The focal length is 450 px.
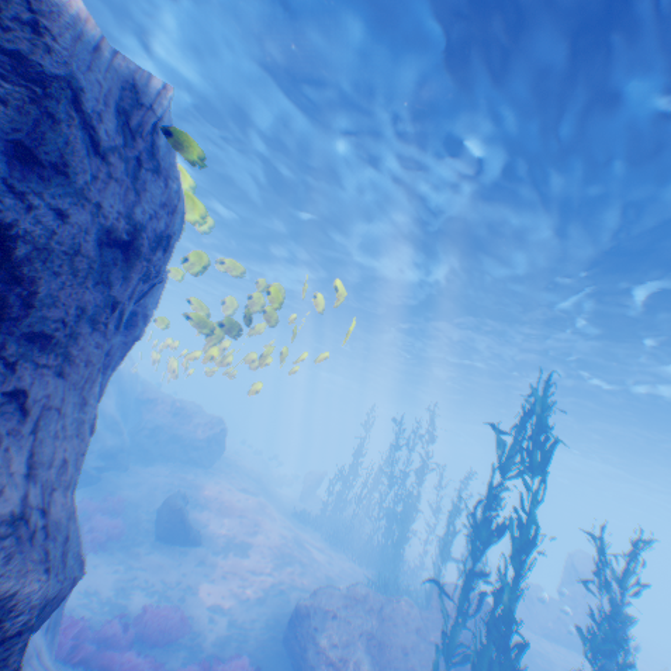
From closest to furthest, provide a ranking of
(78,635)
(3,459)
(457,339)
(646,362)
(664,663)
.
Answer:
(3,459) < (78,635) < (646,362) < (457,339) < (664,663)

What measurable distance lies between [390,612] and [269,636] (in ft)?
11.9

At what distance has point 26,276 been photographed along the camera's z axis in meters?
3.98

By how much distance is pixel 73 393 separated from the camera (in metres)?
4.90

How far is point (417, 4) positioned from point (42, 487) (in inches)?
408

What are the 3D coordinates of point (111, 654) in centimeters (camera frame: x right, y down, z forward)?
(-498, 708, 1113)

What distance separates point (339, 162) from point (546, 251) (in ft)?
25.4

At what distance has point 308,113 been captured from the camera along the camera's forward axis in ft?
43.6

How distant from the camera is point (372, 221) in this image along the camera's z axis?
17820 mm

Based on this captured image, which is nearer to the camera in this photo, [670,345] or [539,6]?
[539,6]

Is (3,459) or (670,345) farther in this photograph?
(670,345)

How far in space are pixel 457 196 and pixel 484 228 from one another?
180 centimetres

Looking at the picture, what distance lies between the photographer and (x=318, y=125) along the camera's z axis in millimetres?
13647

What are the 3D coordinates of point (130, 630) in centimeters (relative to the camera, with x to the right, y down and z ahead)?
(-518, 741, 1252)

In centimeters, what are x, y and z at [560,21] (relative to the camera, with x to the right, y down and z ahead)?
(434, -605, 792)

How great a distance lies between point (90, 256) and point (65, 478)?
7.19 ft

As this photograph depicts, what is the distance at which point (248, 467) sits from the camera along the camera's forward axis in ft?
99.7

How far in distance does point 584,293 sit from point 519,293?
8.47 ft

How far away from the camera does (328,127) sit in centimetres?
1352

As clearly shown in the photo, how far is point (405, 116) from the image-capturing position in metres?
11.8

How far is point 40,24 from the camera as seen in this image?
3466 mm

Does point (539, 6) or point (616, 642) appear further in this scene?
point (616, 642)

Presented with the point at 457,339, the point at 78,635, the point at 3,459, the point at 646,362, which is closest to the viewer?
the point at 3,459
